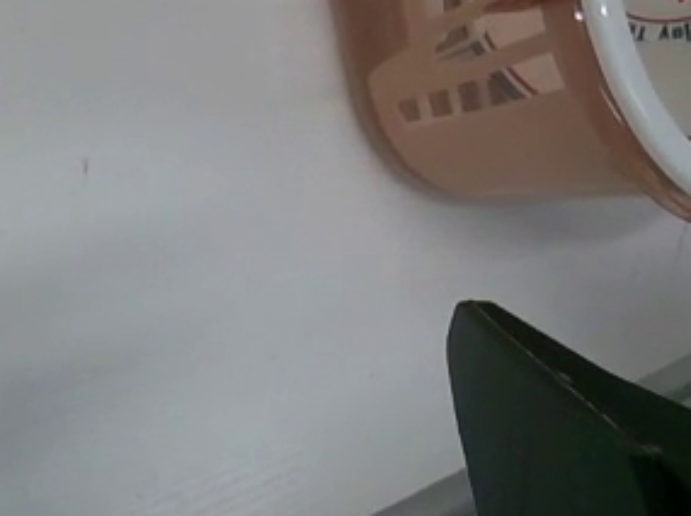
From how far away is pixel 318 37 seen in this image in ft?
1.472

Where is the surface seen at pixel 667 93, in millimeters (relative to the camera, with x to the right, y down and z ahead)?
(127, -66, 393)

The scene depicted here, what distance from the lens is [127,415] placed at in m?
0.376

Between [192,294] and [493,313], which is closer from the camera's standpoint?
[493,313]

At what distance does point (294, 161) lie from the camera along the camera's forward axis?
43.5 cm

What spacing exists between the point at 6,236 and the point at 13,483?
3.64 inches

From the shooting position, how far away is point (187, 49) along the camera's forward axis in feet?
1.324

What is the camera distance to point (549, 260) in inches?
21.14

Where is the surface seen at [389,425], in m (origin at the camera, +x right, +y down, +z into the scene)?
(0.019, 0.078, 0.460)

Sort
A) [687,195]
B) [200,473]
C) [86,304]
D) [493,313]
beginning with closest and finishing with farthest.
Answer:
[493,313]
[687,195]
[86,304]
[200,473]

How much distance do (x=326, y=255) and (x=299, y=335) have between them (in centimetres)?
3.9

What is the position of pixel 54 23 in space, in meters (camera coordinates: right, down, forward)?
(-0.116, -0.094, 0.366)

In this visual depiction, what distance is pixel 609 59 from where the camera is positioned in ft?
1.041

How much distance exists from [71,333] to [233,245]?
8.3 centimetres

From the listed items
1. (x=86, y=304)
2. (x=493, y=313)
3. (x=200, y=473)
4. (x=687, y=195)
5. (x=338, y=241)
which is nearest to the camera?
(x=493, y=313)

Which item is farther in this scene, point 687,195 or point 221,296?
point 221,296

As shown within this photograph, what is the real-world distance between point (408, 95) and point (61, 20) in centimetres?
15.2

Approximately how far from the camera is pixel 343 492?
440 millimetres

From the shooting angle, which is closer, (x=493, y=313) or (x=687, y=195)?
(x=493, y=313)

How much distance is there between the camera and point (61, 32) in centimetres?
36.8

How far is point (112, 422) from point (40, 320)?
0.051m

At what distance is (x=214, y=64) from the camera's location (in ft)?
1.352

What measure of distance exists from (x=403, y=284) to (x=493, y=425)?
34.1cm
